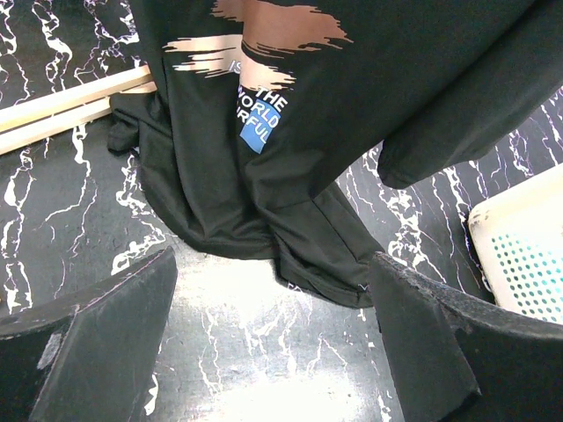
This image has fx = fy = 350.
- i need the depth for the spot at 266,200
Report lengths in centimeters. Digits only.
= 36.0
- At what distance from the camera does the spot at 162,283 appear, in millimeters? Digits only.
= 131
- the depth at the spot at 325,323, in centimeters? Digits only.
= 37.8
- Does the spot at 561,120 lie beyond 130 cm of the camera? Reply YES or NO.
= NO
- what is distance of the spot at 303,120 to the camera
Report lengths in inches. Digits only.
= 12.1
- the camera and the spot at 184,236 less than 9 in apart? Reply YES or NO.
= NO
